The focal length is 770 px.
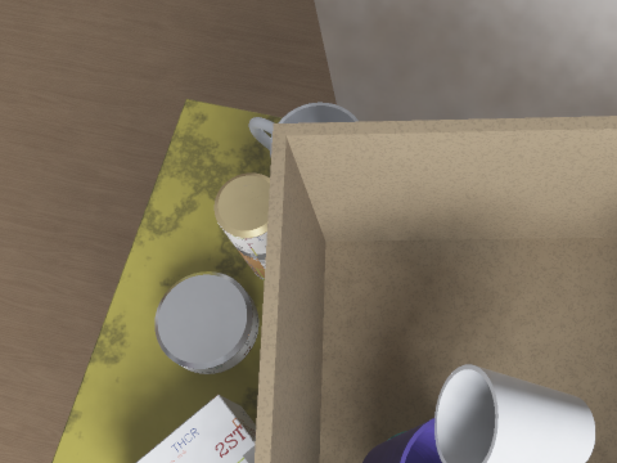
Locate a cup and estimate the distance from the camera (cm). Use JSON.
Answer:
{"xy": [521, 426], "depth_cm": 43.6}

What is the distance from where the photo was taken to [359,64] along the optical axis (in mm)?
1333

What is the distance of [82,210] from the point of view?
5.371ft

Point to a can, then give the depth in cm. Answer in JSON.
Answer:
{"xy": [206, 323], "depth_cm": 66.5}

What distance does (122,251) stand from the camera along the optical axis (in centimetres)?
159.4

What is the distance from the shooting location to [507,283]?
67.1 cm

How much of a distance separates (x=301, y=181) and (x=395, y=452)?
0.20 meters

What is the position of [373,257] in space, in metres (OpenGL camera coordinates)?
(0.059, -0.024, -0.696)

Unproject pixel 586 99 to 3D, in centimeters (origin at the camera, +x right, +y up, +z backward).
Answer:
(45.5, 21.6, -122.5)

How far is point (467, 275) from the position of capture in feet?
2.22

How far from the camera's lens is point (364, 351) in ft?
2.19

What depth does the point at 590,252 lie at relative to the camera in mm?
669

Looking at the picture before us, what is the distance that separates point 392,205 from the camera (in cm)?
61.5
